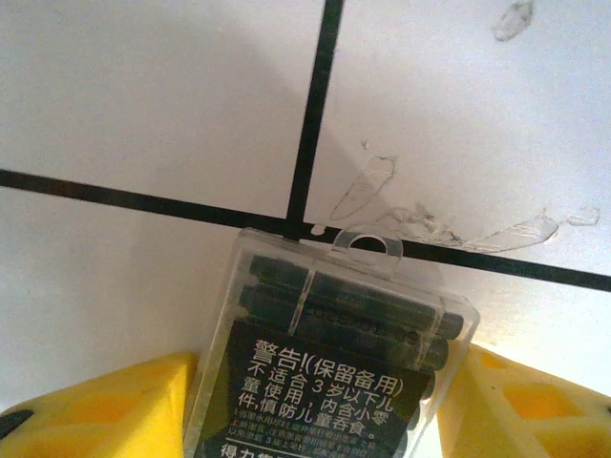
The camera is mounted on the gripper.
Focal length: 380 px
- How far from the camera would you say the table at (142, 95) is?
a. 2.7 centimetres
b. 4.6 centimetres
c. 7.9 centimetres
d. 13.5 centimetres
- c.
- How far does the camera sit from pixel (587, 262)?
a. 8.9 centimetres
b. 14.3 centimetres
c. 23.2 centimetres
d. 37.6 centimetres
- a.
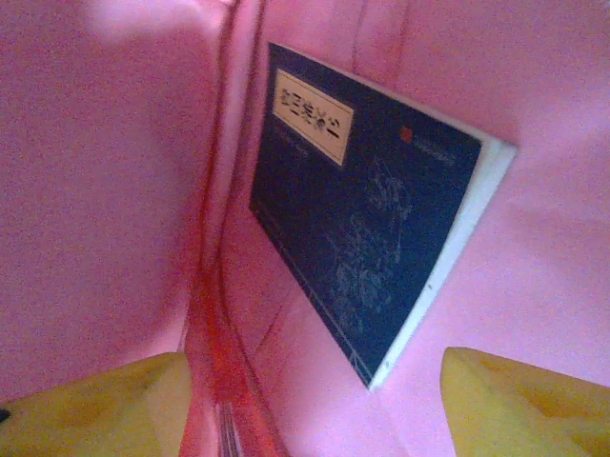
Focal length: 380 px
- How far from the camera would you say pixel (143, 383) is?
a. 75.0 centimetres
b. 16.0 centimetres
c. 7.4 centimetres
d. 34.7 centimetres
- c.
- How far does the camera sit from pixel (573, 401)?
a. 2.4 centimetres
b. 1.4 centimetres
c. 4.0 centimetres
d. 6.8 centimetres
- d.
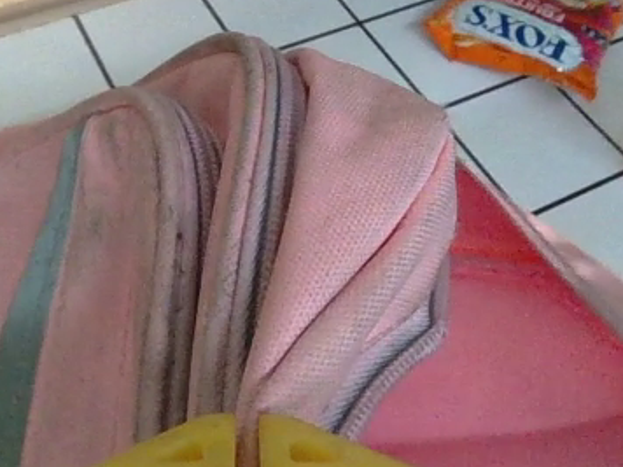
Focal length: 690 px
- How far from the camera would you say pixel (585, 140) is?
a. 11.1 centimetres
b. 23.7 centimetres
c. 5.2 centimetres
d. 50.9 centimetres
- d.
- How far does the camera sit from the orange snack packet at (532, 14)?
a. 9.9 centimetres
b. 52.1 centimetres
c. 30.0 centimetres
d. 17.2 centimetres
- b.
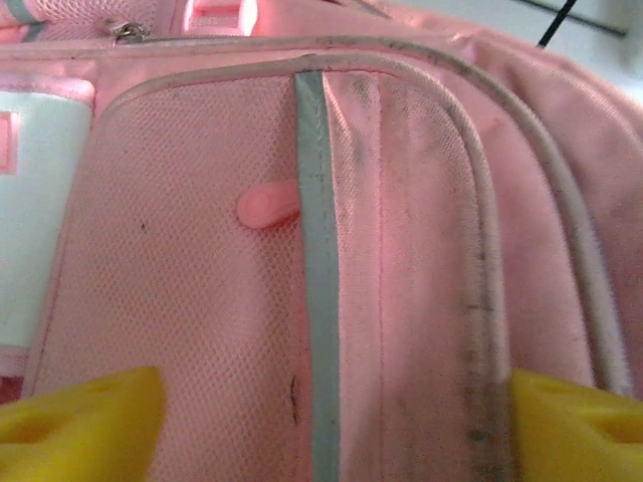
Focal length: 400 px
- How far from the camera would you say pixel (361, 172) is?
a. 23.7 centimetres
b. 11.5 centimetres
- b.
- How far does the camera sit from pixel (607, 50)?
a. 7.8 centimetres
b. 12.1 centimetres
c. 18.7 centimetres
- c.
